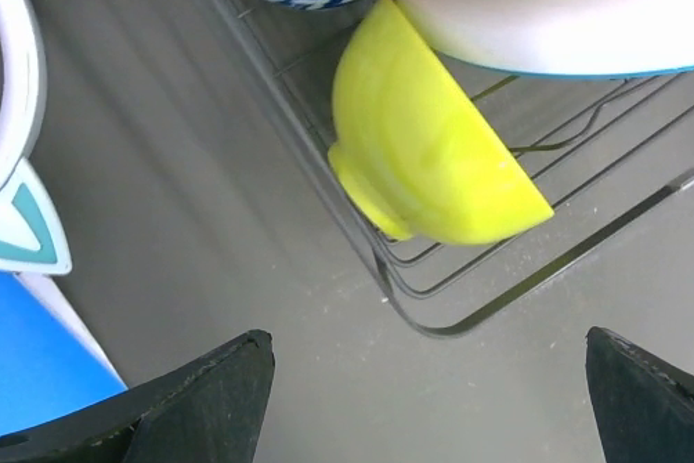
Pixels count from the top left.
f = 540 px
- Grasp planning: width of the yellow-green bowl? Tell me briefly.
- Around 0.086 metres, I'd say.
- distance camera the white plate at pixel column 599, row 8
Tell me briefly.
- 0.144 metres.
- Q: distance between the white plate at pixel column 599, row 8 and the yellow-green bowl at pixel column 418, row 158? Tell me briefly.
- Roughly 0.072 metres.
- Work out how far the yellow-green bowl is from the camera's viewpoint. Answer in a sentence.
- It's roughly 0.187 metres from the lens.
